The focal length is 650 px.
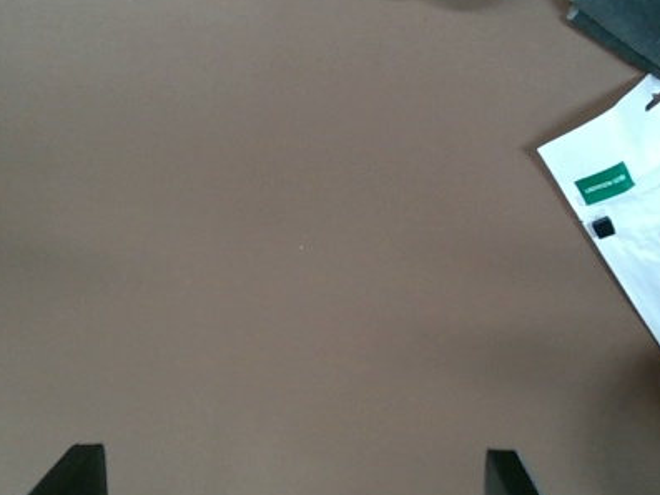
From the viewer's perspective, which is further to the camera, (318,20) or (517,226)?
(517,226)

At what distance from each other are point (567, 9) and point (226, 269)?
1.133 feet

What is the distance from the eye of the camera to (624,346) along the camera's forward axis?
556 millimetres

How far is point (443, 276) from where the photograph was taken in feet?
1.79

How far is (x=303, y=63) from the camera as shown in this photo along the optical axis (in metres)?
0.51

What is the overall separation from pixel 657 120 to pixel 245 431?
441 millimetres

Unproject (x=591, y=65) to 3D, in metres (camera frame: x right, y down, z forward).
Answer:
(0.205, -0.143, 0.495)

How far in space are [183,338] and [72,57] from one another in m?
0.25

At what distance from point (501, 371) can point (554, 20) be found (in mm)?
297

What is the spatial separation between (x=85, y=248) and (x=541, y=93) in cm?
40.0

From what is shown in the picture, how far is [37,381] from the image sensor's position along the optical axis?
59.1 centimetres

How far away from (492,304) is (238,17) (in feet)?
1.04

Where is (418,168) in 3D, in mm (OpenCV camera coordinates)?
(72, -65, 523)

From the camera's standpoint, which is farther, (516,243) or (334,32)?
(516,243)

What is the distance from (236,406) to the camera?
589 millimetres

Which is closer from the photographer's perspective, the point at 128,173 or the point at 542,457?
the point at 128,173

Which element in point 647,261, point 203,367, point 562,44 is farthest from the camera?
point 203,367

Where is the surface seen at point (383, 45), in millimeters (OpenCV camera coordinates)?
(42, -158, 499)

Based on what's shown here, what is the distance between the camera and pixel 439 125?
0.51 metres

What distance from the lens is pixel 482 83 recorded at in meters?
0.50

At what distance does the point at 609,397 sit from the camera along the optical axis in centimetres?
57.0

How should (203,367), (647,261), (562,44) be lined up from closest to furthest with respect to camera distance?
1. (562,44)
2. (647,261)
3. (203,367)

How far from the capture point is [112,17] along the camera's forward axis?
503 mm
